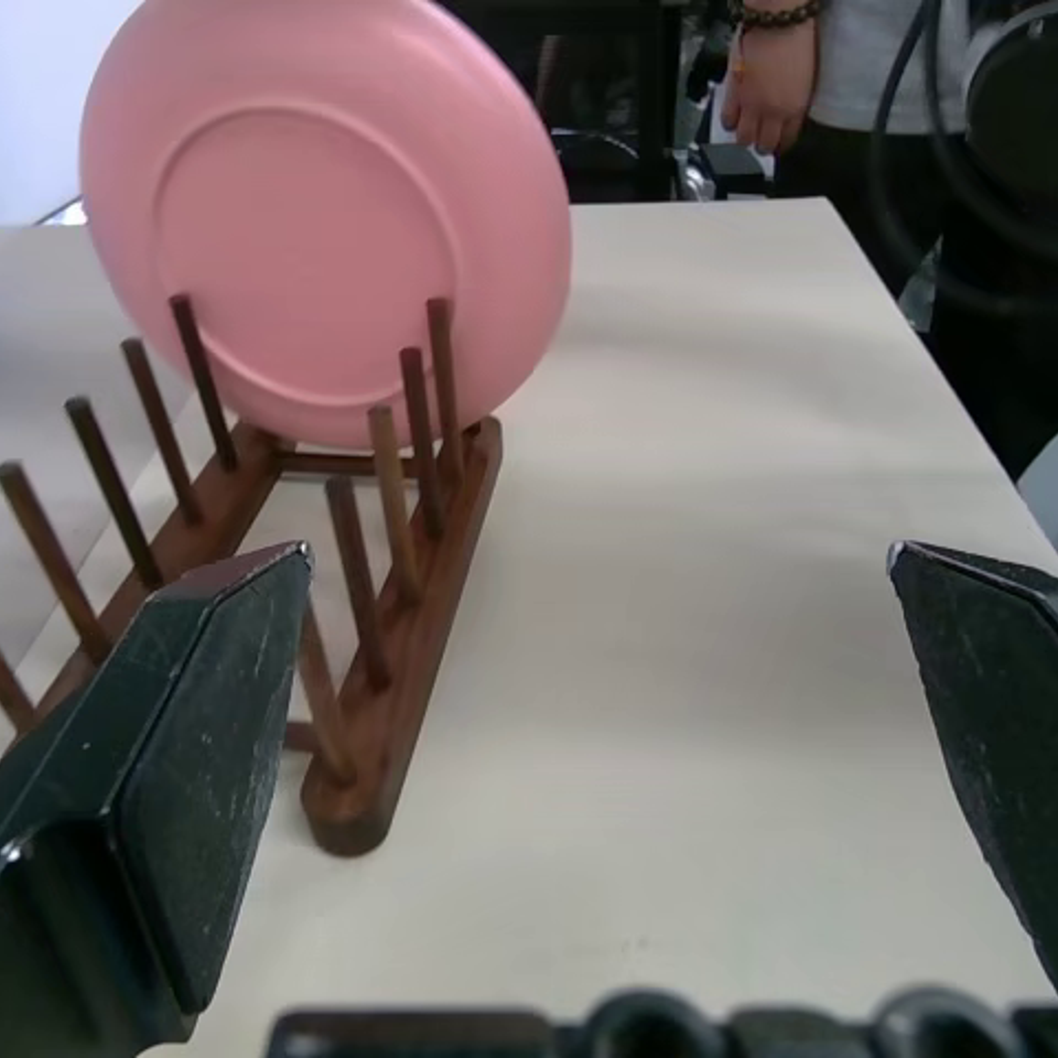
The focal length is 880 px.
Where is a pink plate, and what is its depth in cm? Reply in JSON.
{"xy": [325, 210], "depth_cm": 30.9}
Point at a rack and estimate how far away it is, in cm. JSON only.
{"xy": [406, 662], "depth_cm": 29.0}
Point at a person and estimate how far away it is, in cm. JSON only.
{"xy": [799, 54], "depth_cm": 78.0}
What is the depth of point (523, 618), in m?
0.326
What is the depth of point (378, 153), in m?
0.292
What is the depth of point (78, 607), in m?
0.275
